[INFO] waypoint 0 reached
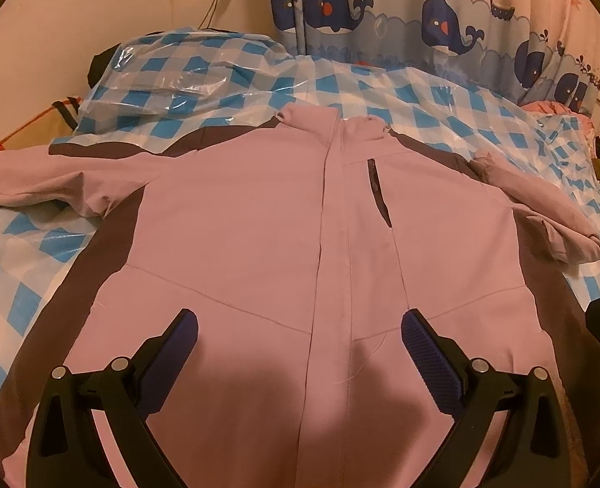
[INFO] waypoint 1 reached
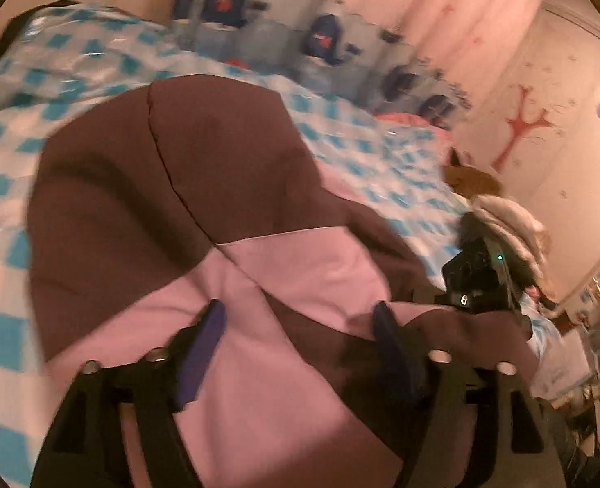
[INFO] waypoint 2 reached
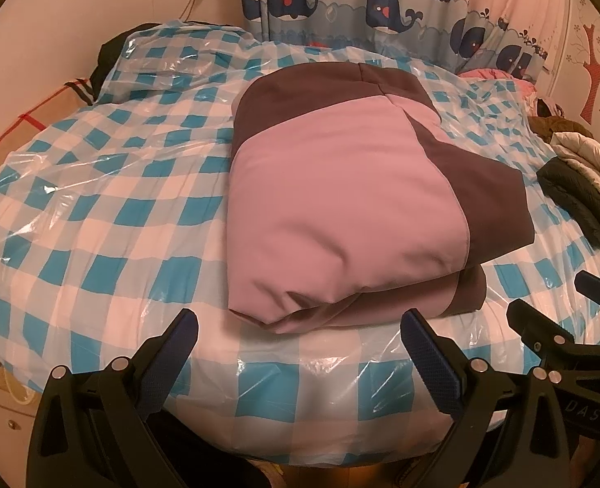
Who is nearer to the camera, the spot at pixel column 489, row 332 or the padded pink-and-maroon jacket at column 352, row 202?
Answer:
Closer: the padded pink-and-maroon jacket at column 352, row 202
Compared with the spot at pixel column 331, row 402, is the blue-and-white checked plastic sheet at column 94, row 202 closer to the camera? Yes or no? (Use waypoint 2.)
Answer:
No.
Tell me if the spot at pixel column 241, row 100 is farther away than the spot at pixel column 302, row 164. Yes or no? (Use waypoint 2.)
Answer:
Yes.
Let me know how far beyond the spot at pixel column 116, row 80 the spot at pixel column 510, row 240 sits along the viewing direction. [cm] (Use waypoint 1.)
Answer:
20.9 cm farther.
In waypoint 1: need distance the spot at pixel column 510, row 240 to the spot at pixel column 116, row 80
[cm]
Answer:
Best guess: 115.0 cm.
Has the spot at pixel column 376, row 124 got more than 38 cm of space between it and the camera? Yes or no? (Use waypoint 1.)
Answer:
Yes.
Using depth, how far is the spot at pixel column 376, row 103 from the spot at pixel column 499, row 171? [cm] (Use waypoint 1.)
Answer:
It comes to 99.7 cm.
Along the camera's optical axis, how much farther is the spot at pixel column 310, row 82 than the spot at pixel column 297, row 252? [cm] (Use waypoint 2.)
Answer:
About 10.0 cm.
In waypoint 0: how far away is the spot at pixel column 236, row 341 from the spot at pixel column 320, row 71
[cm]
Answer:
approx 62.9 cm
